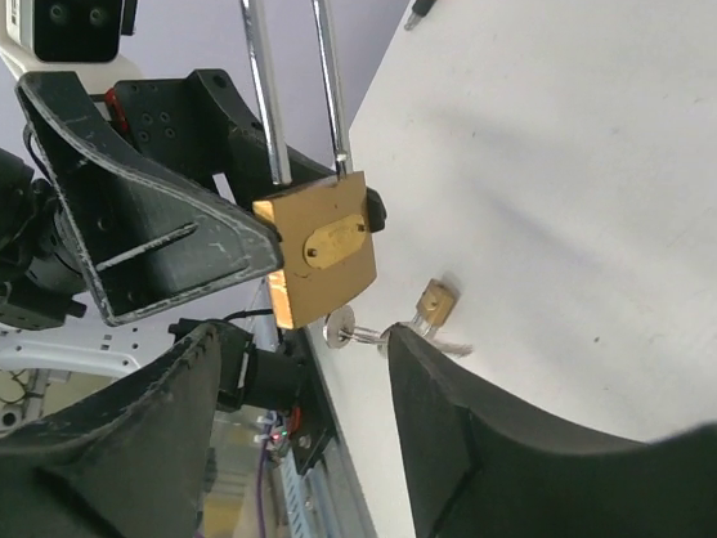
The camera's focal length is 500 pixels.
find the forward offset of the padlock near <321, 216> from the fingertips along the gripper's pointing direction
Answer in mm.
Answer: Still 44mm.
